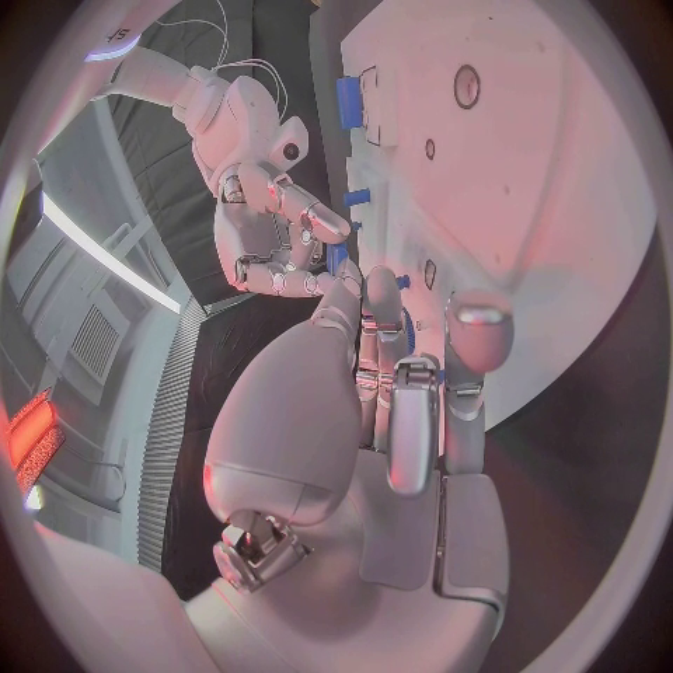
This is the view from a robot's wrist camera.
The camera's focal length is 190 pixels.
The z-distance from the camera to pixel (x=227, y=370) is 101 centimeters.
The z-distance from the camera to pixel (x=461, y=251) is 11 centimeters.
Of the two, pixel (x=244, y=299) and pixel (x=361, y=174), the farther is pixel (x=244, y=299).
